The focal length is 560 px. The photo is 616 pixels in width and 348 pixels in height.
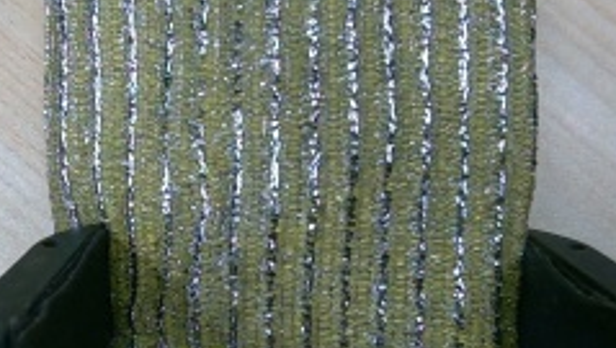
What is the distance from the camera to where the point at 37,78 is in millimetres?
112

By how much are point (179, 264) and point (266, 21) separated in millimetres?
42

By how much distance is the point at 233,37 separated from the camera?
0.093 meters

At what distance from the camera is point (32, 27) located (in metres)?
0.112

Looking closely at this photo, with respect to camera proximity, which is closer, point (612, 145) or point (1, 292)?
point (1, 292)

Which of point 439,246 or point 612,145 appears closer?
point 439,246

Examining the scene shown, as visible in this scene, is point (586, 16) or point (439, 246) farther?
point (586, 16)

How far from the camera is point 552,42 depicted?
0.116m

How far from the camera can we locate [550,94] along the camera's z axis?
11.5cm

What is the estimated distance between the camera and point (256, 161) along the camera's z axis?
0.294ft

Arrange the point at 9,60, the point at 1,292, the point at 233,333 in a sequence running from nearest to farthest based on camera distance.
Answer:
the point at 1,292 → the point at 233,333 → the point at 9,60

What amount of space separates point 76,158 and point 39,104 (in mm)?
24

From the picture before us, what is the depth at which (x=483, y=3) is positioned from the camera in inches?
3.71

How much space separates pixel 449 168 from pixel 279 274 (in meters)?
0.031

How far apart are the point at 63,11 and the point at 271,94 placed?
0.039 meters

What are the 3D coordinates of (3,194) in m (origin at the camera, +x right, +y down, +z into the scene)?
(-0.062, 0.004, 0.109)

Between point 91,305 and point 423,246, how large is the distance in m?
0.052

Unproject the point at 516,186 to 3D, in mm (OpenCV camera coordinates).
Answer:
(33, 2, 91)

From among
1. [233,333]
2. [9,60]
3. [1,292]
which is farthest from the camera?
[9,60]

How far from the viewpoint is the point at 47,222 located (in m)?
0.101

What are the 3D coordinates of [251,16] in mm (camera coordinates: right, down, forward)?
(-9, -25, 93)

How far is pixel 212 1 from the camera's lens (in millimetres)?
94

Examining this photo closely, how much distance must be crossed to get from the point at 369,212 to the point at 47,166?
2.23 inches
